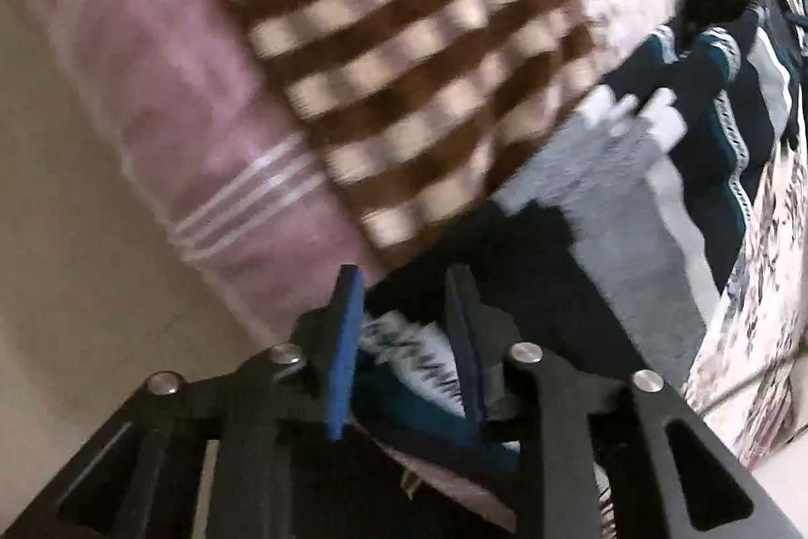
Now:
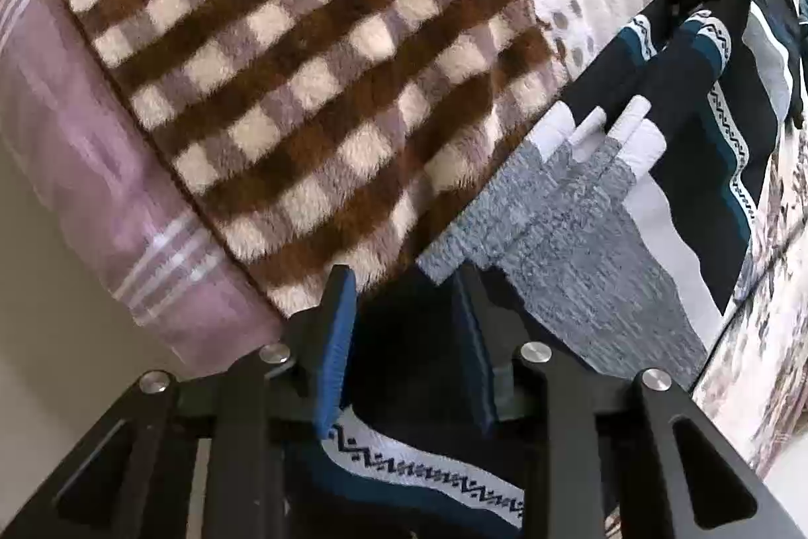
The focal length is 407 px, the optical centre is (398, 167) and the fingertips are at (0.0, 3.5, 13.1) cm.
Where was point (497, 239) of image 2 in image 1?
[557, 184]
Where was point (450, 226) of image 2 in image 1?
[520, 170]
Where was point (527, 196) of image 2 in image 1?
[580, 154]
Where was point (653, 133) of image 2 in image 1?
[676, 118]
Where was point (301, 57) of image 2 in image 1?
[411, 17]
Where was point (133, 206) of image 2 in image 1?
[236, 129]
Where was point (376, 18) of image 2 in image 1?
out of view
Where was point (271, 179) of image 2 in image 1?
[379, 113]
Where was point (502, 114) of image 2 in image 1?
[560, 87]
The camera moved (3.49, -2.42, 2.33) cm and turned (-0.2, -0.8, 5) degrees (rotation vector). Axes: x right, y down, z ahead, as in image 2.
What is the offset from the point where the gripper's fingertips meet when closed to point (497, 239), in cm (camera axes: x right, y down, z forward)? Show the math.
Match in image 1: (557, 184)
Lens distortion: small
Without the rotation = (557, 184) rotated by (0.2, 0.8, -5) degrees = (564, 168)
Shift in y = 168 − 239 = -71 px
Pixels from centre = 168 − 167 = 1 px
Depth = (focal length × move down − pixels from centre × move ahead) / shift = (407 × (-2.42) − 1 × 2.33) / (-71) = (-984.94 − 2.33) / (-71) = -987.27 / (-71) = 13.9 cm
Right of the camera = (x − centre x) × depth / focal length = (497 − 398) × 13.9 / 407 = 3.4 cm
Down from the camera = (y − centre y) × depth / focal length = (239 − 167) × 13.9 / 407 = 2.5 cm
From the fingertips = (right, down, depth) − fingertips = (3.4, 2.5, 13.9) − (0.0, 3.5, 13.1) = (3.4, -1.0, 0.8) cm
Would closing now pinch that exact spot? maybe
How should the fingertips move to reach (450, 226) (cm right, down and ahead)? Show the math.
Match in image 1: (520, 170)
Lens distortion: small
Without the rotation = (520, 170) rotated by (0.2, 0.8, -5) degrees = (526, 158)
Shift in x = 526 − 450 = 76 px
Pixels from centre = 526 − 398 = 128 px
Depth = (focal length × move right − pixels from centre × move ahead) / shift = (407 × 3.49 − 128 × 2.33) / 76 = (1420.43 − 298.24) / 76 = 1122.19 / 76 = 14.8 cm
Right of the camera = (x − centre x) × depth / focal length = (450 − 398) × 14.8 / 407 = 1.9 cm
Down from the camera = (y − centre y) × depth / focal length = (226 − 167) × 14.8 / 407 = 2.1 cm
From the fingertips = (right, down, depth) − fingertips = (1.9, 2.1, 14.8) − (0.0, 3.5, 13.1) = (1.9, -1.4, 1.7) cm
Would closing now pinch that exact spot? no
